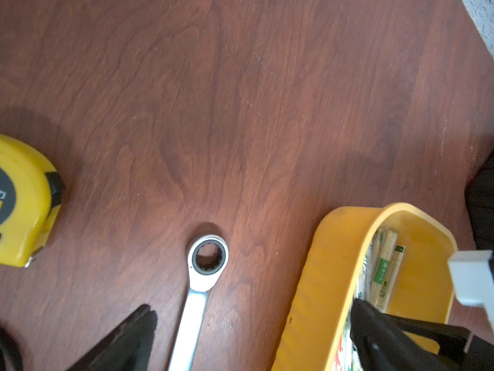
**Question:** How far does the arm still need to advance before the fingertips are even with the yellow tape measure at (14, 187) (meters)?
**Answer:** 0.024

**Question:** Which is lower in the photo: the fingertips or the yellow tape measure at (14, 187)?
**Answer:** the fingertips

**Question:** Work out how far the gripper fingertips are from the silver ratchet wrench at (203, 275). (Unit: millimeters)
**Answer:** 71

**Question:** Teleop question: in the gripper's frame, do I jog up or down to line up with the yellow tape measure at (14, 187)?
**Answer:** up

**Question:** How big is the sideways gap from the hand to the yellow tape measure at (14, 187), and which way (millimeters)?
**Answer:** left by 114

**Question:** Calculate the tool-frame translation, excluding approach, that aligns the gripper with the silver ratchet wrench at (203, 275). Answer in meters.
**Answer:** left by 0.040, then down by 0.035

